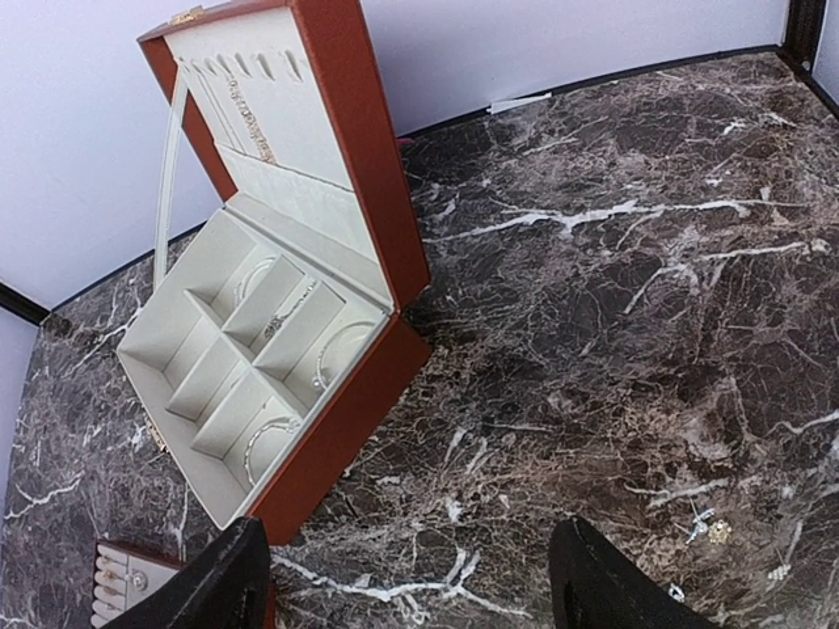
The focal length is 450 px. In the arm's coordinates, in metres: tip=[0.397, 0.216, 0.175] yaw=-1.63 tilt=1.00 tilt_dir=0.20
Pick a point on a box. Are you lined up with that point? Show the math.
Box: at (269, 354)
Where the gripper would land, going straight down: (517, 538)
Offset right in the picture ~ -0.158 m
Offset up in the picture ~ 0.126 m
Picture right, in the arm's axes = (cos(yaw), sin(yaw)) = (cos(-1.63), sin(-1.63)) = (-0.059, -0.998)
Picture up, in the arm's axes = (-sin(yaw), cos(yaw)) = (0.998, -0.059)
Move = offset right * picture right + offset up * picture up = -0.158 * (-0.059, -0.998) + 0.126 * (0.998, -0.059) = (0.135, 0.150) m
New position = tip + move = (0.397, 0.216) + (0.135, 0.150) = (0.532, 0.366) m
Distance to move = sqrt(0.135**2 + 0.150**2) = 0.202 m
Lined up (within 0.02 m)? 0.202 >= 0.02, so no
